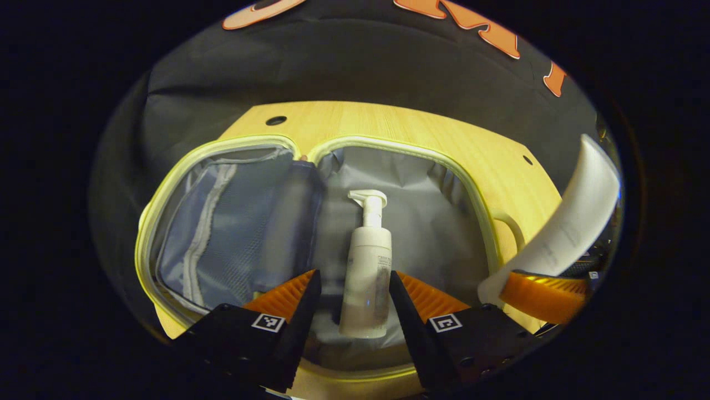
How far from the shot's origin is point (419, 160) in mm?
234

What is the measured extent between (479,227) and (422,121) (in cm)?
39.8

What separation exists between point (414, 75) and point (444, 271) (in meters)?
0.521

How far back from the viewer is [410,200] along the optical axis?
24.4 centimetres

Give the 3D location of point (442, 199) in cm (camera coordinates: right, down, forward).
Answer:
(12.7, -0.6, 23.3)

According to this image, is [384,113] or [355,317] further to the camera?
[384,113]

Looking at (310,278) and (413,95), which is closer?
(310,278)

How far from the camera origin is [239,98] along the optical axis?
1.219 ft

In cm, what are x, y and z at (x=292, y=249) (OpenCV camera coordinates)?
(-5.3, 4.5, 14.0)

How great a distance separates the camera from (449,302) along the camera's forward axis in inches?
3.26

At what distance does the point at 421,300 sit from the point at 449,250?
0.411 ft

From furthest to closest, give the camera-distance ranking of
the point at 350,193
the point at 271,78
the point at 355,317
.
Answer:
the point at 271,78 → the point at 350,193 → the point at 355,317

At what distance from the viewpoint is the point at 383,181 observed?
0.864 feet

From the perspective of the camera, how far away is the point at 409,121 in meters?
0.421

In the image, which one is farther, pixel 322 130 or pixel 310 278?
pixel 322 130

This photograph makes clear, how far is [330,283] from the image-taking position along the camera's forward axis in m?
0.167

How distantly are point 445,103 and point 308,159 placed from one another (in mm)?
513

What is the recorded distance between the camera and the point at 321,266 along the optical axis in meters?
0.178

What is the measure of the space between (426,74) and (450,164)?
0.370 m

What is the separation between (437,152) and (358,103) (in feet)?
1.194

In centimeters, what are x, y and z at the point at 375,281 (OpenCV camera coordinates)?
(1.8, 7.5, 13.4)

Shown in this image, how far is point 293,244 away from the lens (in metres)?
0.143

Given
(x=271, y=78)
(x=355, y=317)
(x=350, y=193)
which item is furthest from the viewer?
(x=271, y=78)
